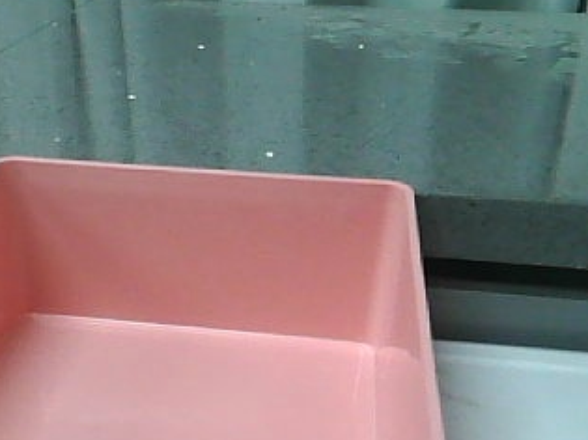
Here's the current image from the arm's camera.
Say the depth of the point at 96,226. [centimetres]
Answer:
51.9 centimetres.
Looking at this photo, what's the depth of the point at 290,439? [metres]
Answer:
0.442 metres.
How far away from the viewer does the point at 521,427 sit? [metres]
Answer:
0.476 metres.
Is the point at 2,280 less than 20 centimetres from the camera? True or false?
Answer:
False.
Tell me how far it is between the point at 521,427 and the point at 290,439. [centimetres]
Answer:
12.2 centimetres.
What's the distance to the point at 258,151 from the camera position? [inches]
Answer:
22.6 inches.
